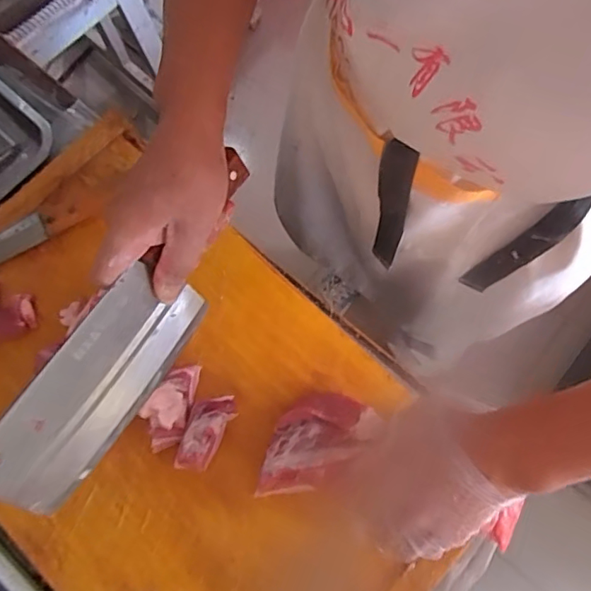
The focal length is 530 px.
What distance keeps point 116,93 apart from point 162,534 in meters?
1.694

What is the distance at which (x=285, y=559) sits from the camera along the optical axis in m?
0.480

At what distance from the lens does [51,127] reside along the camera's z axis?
65.5cm

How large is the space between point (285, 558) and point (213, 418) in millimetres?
143

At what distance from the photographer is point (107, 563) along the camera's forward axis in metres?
0.494

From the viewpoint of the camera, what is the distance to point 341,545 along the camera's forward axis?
47.8 centimetres

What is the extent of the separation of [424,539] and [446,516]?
28 millimetres

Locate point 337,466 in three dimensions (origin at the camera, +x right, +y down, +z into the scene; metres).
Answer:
(0.040, 0.156, 0.478)

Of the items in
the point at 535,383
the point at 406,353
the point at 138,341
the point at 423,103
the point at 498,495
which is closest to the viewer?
the point at 423,103

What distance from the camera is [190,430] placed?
49.3 cm

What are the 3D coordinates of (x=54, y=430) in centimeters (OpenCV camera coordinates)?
(-17.2, 9.7, 39.0)

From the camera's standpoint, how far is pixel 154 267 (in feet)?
1.343

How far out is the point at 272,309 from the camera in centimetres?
55.4

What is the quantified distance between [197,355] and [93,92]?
160.4cm

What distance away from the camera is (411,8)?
0.256 m

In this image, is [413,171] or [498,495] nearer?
[498,495]

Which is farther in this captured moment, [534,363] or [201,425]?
[534,363]

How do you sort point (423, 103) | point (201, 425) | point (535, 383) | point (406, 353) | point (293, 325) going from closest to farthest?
point (423, 103) → point (201, 425) → point (293, 325) → point (406, 353) → point (535, 383)

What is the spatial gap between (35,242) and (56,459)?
0.278m

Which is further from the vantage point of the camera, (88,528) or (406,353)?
(406,353)

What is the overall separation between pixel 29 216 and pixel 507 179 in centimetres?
50.1

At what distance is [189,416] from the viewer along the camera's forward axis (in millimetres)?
505

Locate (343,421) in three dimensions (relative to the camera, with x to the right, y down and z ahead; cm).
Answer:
(4.5, 11.6, 48.3)
